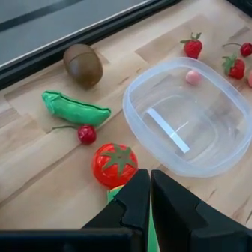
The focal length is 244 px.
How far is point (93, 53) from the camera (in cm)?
34.9
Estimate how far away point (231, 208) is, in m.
0.319
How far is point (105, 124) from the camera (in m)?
0.344
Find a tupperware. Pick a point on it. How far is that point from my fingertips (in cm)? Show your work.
Where the fingertips would meet: at (150, 179), depth ≈ 11.0 cm
Tupperware: at (190, 115), depth ≈ 37.8 cm
Ahead = object depth - fingertip depth = 37.8 - 11.0 = 26.8 cm
Right of the fingertips ≈ 8.6 cm
Down from the fingertips ≈ -5.3 cm
Total distance = √(ahead² + right² + down²) = √(26.8² + 8.6² + (-5.3)²) = 28.6 cm
